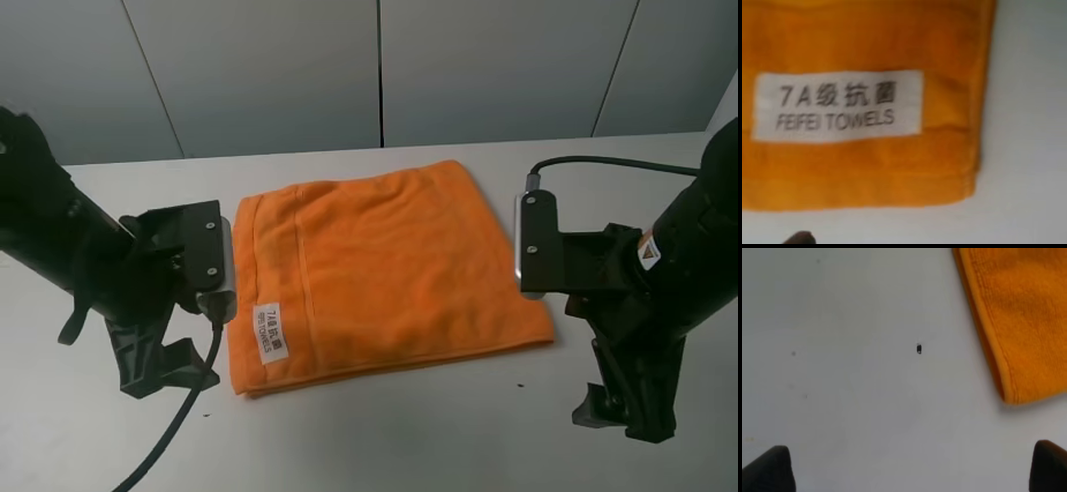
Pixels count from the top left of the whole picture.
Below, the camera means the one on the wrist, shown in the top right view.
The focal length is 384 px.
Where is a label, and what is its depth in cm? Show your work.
Position in the image: (839, 106)
Endpoints: (754, 109), (921, 104)
Apparent size = sqrt((921 - 754)**2 + (109 - 104)**2) = 167 px
True size ~ 8.2 cm
Distance from the camera = focal length * true size / apparent size = 384 * 8.2 / 167 = 18.9 cm
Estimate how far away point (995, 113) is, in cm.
19.5
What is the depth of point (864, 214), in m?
0.202
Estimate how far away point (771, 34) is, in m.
0.190
